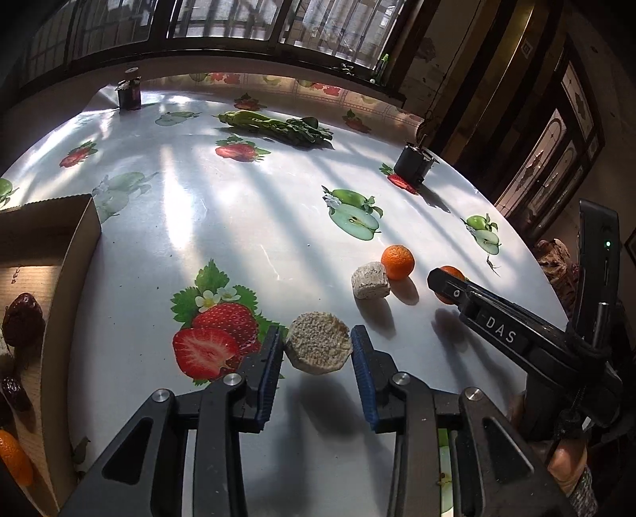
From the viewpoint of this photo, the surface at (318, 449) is 4.3 in away.
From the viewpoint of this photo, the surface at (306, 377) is 5.4 in away.
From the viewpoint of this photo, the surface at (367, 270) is 7.0 in away.
